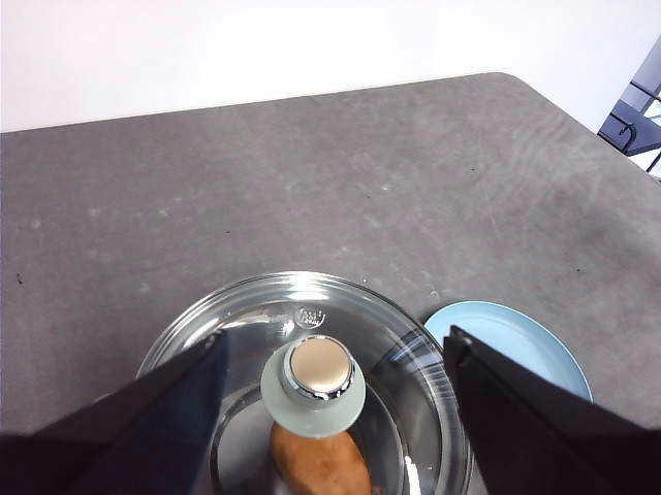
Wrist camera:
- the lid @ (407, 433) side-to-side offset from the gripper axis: right by 6 centimeters
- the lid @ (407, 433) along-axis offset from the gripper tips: 19 centimeters
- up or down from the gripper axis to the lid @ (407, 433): down
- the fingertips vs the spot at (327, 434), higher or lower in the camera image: higher
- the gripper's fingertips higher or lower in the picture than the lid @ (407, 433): higher
